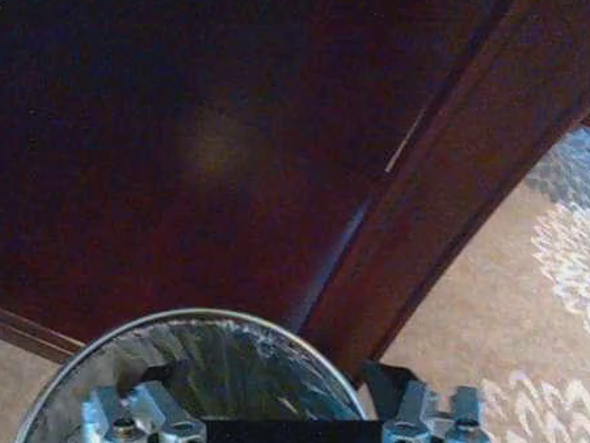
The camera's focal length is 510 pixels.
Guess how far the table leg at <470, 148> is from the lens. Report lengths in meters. 0.33 meters
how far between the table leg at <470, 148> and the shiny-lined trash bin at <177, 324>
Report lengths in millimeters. 224 millimeters
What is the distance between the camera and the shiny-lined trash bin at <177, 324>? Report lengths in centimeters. 35 centimeters
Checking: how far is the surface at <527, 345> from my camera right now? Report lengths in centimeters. 82 centimeters
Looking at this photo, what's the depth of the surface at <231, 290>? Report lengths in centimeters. 62 centimeters
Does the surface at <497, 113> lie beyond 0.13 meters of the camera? yes
